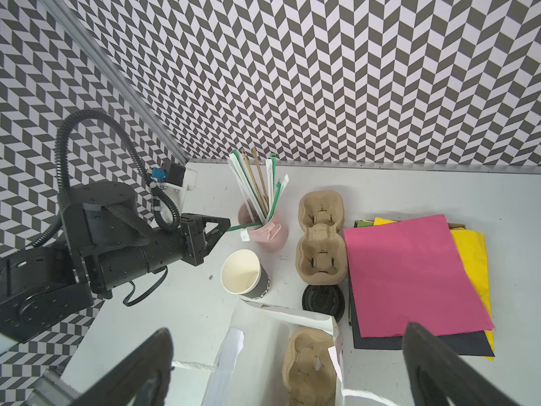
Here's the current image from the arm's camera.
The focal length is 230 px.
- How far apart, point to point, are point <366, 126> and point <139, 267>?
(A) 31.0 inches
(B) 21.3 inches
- (B)
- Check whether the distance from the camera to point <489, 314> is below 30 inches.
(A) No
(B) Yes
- (B)
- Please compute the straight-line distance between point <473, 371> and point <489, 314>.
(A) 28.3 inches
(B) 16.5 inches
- (B)
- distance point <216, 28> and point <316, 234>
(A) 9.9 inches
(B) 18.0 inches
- (B)
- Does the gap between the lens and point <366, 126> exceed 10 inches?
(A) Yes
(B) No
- (A)
